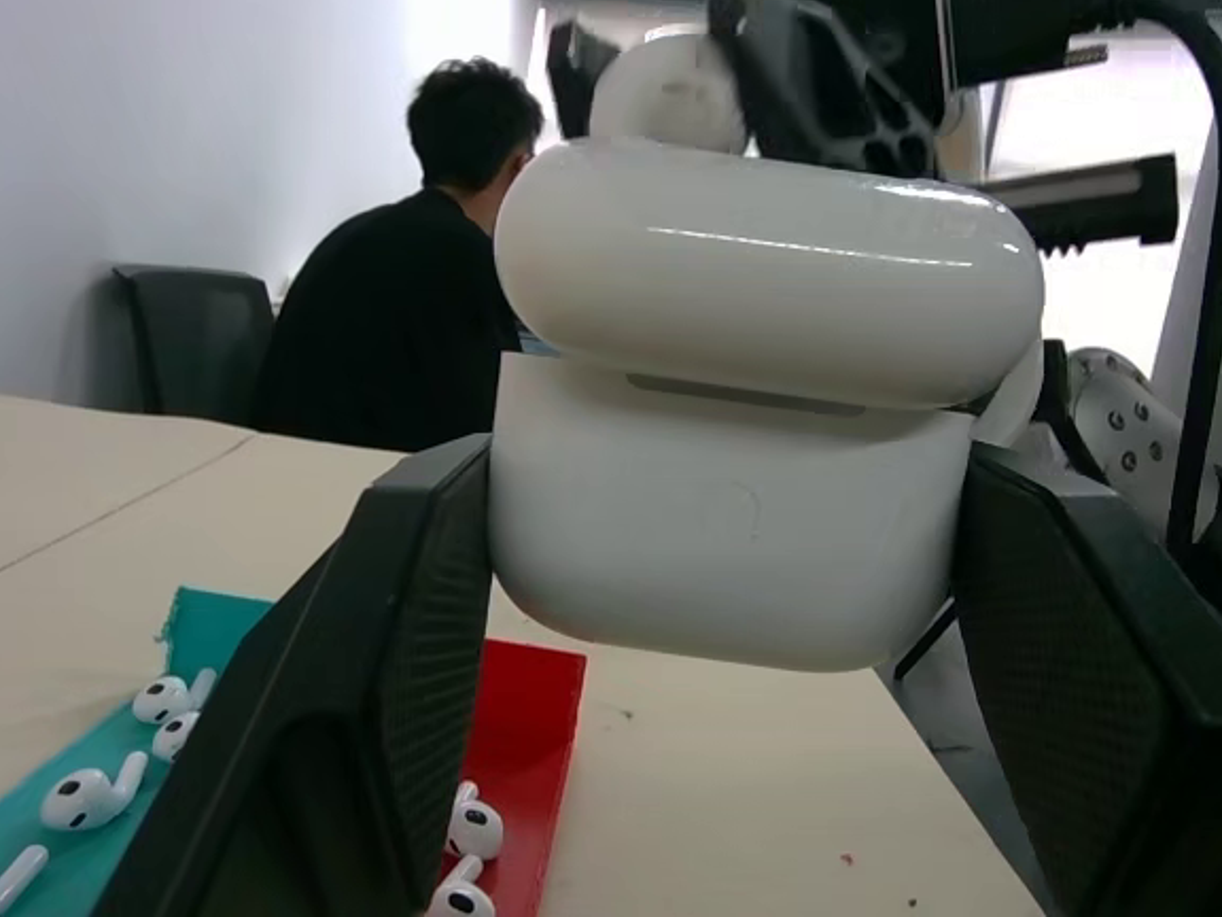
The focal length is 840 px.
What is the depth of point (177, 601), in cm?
31.4
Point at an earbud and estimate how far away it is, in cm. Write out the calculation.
Location: (83, 801)
Edges: (88, 770), (105, 822)
Span in pixels = √((105 - 88)² + (822 - 770)²) = 55 px
Physical span ≈ 1.5 cm
Depth = focal length · physical span / span in pixels = 840 · 1.5 / 55 = 22.9 cm
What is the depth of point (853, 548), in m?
0.085
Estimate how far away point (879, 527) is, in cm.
8.5
